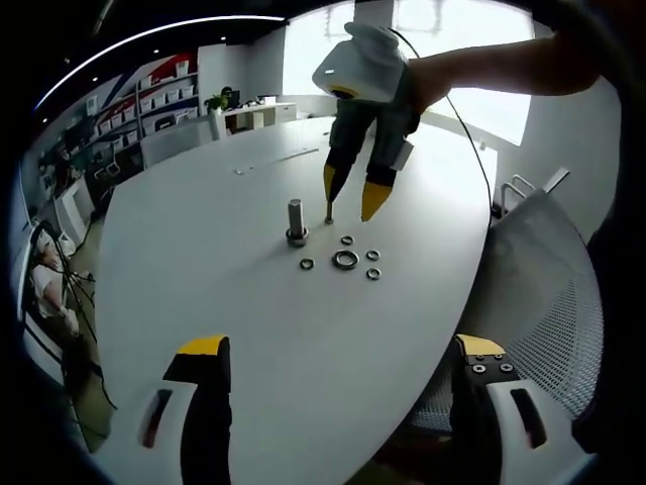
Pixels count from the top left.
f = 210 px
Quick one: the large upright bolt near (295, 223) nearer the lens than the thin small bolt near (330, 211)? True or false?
True.
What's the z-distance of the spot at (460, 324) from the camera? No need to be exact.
22 centimetres.
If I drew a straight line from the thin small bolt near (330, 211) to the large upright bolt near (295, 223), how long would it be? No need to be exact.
8 centimetres.
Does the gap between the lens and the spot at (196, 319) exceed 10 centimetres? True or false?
True.
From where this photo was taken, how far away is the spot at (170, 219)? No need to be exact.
35 centimetres.
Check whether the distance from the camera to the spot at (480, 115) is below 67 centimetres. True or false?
False.
